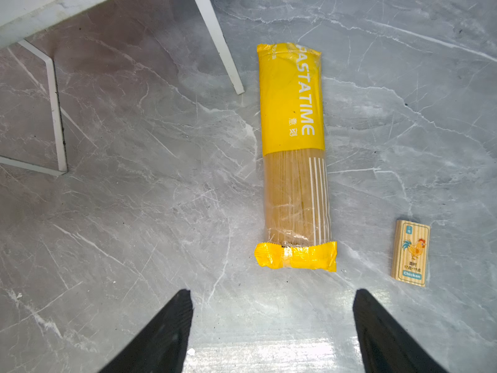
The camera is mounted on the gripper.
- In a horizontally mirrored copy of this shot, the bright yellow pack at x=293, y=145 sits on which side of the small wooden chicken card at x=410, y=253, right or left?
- right
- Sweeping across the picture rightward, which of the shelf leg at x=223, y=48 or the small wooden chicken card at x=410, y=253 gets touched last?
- the small wooden chicken card
